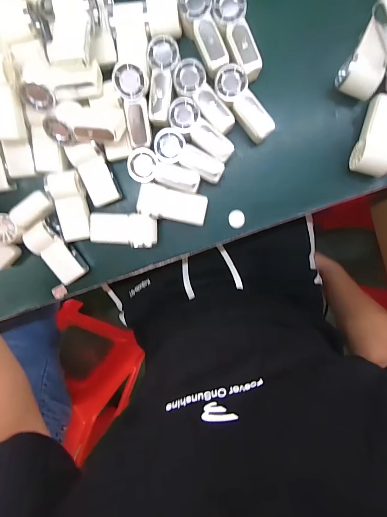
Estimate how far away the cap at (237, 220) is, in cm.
42.8
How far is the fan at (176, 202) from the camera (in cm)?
41.2
